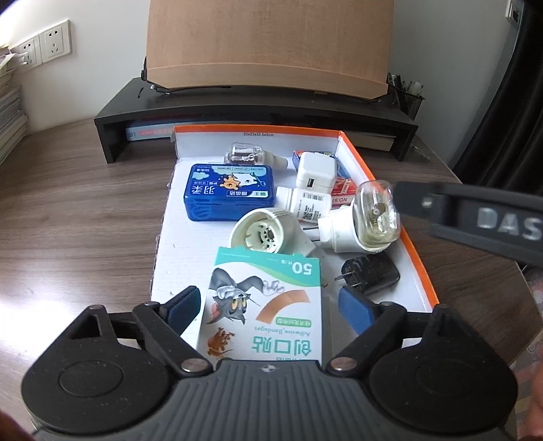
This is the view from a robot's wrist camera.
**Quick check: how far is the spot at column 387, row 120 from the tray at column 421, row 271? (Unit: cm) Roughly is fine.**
About 26 centimetres

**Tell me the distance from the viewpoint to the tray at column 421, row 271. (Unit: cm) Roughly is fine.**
About 19 centimetres

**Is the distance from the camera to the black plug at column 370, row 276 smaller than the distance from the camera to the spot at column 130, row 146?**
Yes

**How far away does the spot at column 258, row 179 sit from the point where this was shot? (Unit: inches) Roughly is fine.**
About 10 inches

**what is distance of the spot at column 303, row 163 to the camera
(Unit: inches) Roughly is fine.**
About 10 inches

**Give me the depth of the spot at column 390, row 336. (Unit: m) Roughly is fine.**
About 0.08 metres

